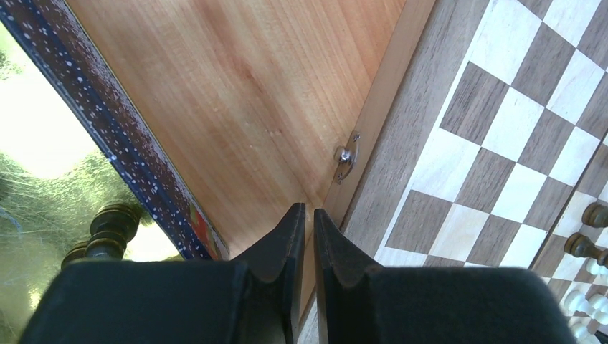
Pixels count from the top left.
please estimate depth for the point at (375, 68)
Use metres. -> Approximately 0.147 metres.
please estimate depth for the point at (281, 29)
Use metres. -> Looks like 0.126 metres.
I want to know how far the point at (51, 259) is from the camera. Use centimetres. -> 12.3 centimetres from the camera.
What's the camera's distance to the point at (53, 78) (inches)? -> It's about 2.5 inches away.
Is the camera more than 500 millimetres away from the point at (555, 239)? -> nope
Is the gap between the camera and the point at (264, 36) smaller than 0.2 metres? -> yep
